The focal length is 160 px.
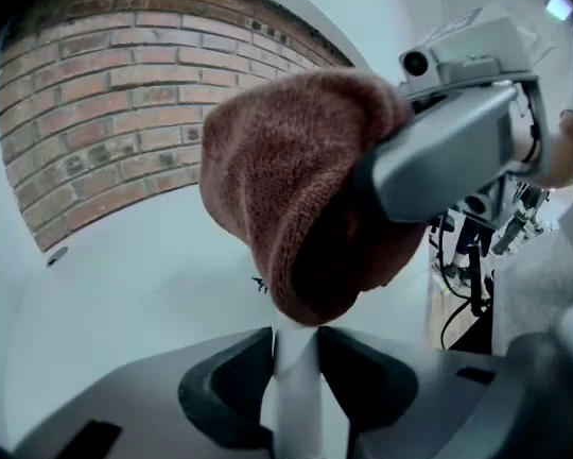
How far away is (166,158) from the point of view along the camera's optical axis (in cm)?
38.8

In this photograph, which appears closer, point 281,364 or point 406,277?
point 281,364

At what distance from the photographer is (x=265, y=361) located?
0.216ft

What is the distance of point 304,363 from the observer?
0.068 metres

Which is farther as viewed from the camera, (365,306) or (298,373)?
(365,306)

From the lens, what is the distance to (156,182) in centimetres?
39.0

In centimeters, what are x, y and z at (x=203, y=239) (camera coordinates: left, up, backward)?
(13.0, -1.4, -23.7)

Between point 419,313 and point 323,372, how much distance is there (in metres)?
0.151

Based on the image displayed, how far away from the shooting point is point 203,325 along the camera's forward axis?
0.123 meters

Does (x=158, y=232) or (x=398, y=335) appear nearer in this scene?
(x=398, y=335)

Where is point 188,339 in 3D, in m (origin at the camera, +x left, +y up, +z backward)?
(0.088, -0.093, -0.110)

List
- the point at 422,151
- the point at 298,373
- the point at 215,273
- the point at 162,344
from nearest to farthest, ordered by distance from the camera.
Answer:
the point at 422,151, the point at 298,373, the point at 162,344, the point at 215,273

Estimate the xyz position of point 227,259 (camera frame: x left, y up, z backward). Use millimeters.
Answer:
(77, -38, -202)

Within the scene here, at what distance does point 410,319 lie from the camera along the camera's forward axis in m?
0.131

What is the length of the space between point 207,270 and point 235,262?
3.5cm

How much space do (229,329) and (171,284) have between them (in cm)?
9.5

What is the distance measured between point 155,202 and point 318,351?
0.488m

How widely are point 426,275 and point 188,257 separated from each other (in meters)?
0.344

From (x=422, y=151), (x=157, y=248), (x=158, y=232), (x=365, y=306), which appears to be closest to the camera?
(x=422, y=151)

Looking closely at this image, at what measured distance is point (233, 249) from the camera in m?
0.221

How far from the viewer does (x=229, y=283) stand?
16.9 cm

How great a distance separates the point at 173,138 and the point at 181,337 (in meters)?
0.500

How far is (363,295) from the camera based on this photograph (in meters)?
0.160
